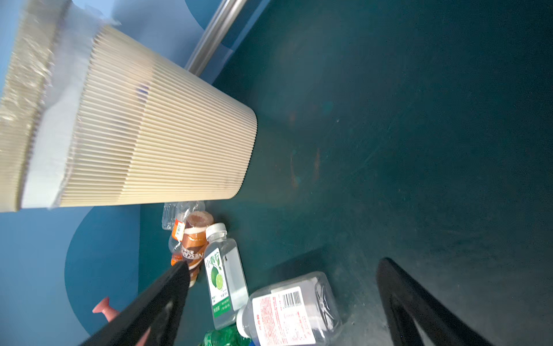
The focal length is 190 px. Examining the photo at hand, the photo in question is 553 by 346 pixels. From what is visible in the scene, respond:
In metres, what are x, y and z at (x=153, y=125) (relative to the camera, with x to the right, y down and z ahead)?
(-0.164, -0.042, 0.256)

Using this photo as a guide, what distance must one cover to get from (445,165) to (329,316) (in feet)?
0.644

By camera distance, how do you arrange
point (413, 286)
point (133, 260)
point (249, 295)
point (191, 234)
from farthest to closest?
point (133, 260)
point (191, 234)
point (249, 295)
point (413, 286)

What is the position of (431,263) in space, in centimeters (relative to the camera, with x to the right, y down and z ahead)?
(15.1, 9.6, 19.0)

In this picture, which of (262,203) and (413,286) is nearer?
(413,286)

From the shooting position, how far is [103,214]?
0.770 meters

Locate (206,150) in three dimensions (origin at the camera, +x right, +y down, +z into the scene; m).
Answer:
(-0.118, -0.013, 0.322)

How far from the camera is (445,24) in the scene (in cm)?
21.4

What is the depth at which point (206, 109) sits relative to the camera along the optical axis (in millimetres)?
311

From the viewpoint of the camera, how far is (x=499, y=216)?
0.165 meters

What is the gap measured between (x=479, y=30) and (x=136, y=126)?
1.279ft

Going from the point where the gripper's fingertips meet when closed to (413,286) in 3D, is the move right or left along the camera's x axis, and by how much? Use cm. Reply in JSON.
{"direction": "right", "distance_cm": 5.2}

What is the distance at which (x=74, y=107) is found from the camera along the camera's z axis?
0.653 ft

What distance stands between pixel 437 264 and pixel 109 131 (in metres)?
0.372

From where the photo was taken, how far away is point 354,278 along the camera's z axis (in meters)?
0.233

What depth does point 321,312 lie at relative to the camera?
0.706 feet

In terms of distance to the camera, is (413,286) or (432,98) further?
(432,98)

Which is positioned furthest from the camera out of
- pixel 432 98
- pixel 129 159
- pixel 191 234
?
pixel 191 234

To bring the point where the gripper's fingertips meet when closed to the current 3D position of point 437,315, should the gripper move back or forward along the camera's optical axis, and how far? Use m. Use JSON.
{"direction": "back", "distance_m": 0.033}

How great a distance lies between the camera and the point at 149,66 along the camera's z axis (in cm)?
24.9

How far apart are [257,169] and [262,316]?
21.6 centimetres

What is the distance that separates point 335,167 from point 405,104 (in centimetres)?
10.9

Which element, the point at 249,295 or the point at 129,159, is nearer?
the point at 129,159

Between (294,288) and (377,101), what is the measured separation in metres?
0.241

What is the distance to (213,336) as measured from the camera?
1.068ft

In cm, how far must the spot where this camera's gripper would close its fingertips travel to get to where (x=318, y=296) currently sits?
17.0

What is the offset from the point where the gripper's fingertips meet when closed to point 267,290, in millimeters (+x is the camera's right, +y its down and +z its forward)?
(-13, 118, 171)
